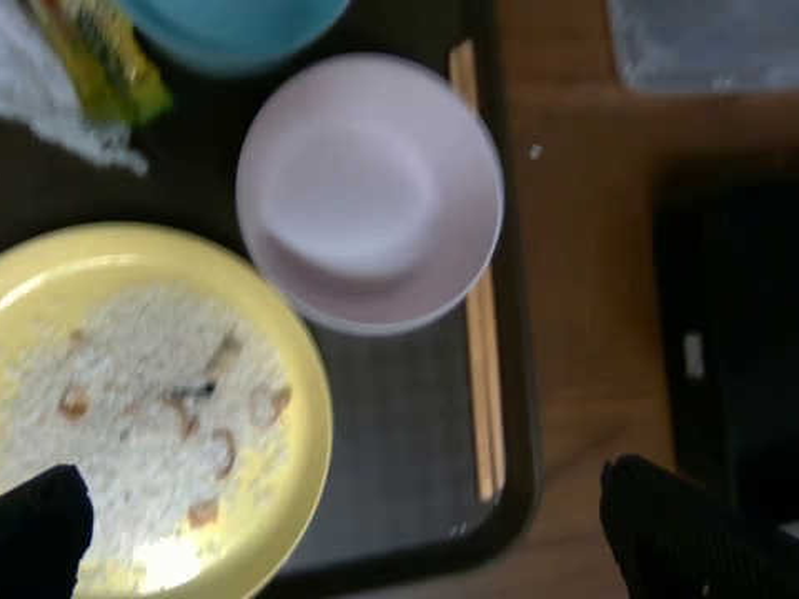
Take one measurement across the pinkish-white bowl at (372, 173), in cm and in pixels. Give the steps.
Real span ≈ 12.4 cm
Edges: (273, 96), (467, 290)
Apparent span = √((467 - 273)² + (290 - 96)²) = 274 px
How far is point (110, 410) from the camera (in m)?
0.247
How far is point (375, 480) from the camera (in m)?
0.279
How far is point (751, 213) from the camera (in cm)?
33.1
